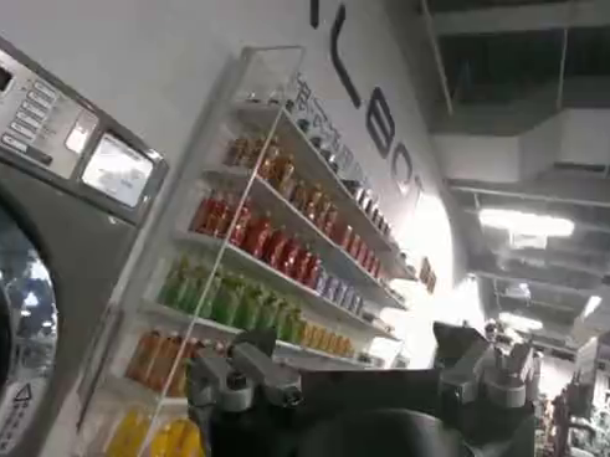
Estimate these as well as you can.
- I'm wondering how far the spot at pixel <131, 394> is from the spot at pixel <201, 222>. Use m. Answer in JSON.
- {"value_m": 0.657}
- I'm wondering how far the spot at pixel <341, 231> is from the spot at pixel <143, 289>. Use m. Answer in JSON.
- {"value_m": 1.158}
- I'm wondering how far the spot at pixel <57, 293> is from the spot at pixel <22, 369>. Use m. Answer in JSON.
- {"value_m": 0.098}
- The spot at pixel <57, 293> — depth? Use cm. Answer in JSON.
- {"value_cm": 55.6}
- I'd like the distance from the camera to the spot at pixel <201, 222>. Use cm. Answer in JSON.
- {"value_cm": 165.2}
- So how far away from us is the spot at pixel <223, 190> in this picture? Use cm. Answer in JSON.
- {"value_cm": 168.5}
